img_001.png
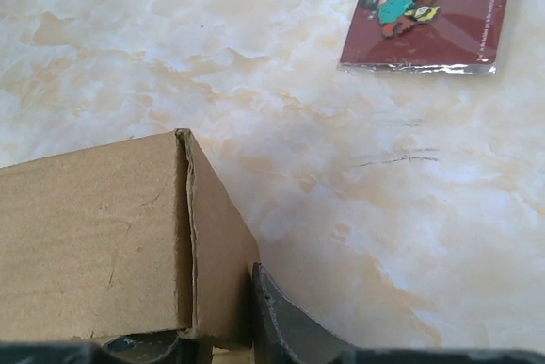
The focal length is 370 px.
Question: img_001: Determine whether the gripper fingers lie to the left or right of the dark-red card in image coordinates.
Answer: left

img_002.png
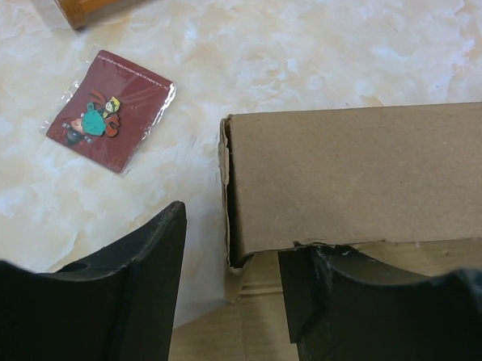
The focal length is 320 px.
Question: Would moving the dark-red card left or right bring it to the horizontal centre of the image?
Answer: right

